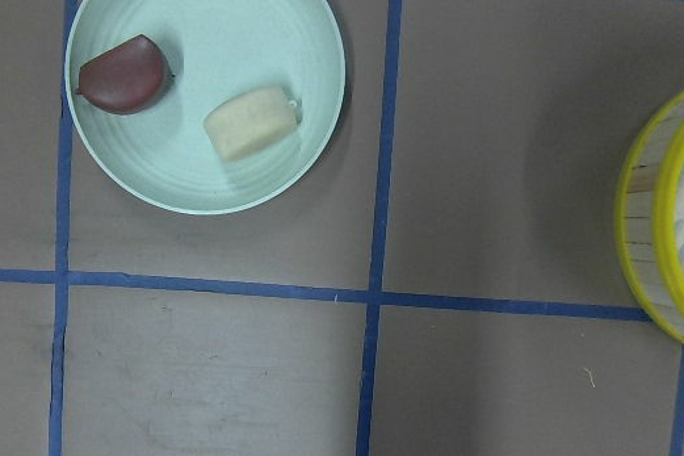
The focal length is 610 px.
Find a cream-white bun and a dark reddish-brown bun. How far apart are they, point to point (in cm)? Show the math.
Cream-white bun: at (251, 124), depth ~ 42.1 cm
Dark reddish-brown bun: at (125, 74), depth ~ 41.7 cm
Gap in the image plane ~ 9.2 cm
Depth gap = 42.1 - 41.7 = 0.4 cm
Total distance = sqrt(gap in the image plane**2 + depth gap**2) = sqrt(9.2**2 + 0.4**2) = 9.2 cm
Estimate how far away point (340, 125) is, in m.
0.45
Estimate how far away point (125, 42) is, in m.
0.42
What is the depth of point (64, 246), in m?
0.47
